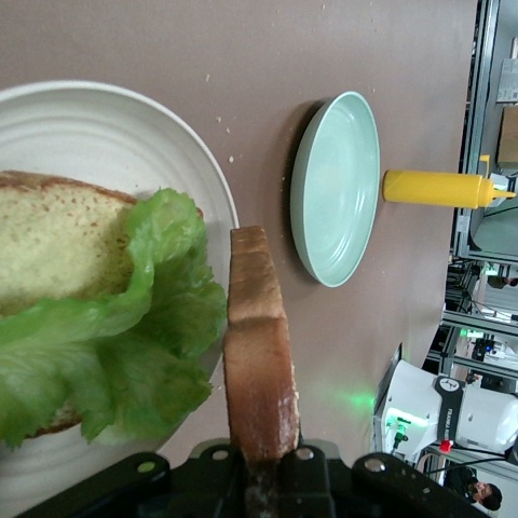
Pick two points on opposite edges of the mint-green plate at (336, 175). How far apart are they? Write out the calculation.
True span ≈ 19.2 cm
Opposite edges: (324, 284), (345, 92)
Apparent span = √((345 − 324)² + (284 − 92)²) = 193 px
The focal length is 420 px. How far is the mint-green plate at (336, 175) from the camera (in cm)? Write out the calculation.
Depth = focal length × true span ÷ apparent span = 420 × 19.2 ÷ 193 = 41.8 cm
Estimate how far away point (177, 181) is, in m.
0.25
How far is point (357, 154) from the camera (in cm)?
49.4
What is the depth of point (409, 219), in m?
0.82
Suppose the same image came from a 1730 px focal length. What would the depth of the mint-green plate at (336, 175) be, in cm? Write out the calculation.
Depth = focal length × true span ÷ apparent span = 1730 × 19.2 ÷ 193 = 172.1 cm
